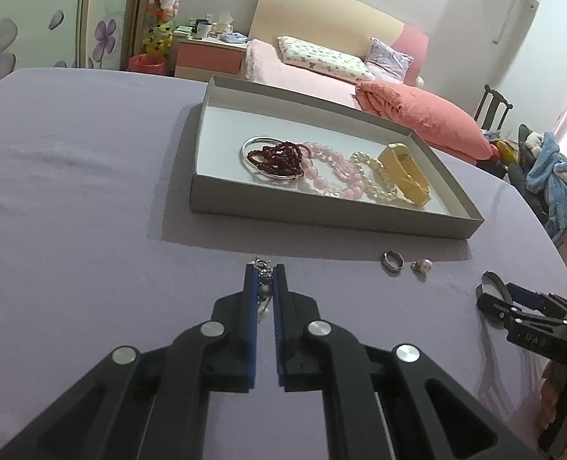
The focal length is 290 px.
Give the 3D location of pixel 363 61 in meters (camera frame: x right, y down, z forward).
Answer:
(0.666, -1.319, 1.923)

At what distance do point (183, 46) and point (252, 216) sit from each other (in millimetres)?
1814

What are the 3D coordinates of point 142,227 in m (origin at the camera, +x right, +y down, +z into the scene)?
(-0.097, 0.000, 0.181)

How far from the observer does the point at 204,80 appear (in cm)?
167.4

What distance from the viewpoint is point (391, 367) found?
0.219 ft

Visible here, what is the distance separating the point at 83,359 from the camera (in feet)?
0.370

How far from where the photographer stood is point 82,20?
2.665 ft

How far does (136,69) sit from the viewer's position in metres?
1.431

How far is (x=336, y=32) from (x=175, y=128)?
207.8 cm

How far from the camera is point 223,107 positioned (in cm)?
32.5

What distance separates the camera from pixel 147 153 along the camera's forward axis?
232 millimetres

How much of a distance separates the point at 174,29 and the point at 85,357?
2.089 metres

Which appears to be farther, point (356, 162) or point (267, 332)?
point (356, 162)

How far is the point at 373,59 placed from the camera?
184.8 cm

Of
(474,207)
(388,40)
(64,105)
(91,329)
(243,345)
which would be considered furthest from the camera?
(388,40)

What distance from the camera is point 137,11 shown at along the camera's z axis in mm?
1371

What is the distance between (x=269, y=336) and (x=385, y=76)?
7.164ft

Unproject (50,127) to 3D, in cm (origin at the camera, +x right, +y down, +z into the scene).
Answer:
(-24.3, -10.2, 21.0)

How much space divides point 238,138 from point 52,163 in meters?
0.191

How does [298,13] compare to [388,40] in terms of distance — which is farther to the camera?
[388,40]

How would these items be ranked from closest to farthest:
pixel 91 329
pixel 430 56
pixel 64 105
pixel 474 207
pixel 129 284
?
pixel 91 329 < pixel 129 284 < pixel 64 105 < pixel 474 207 < pixel 430 56

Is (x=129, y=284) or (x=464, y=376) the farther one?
(x=464, y=376)

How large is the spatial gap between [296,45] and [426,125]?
1.062 metres
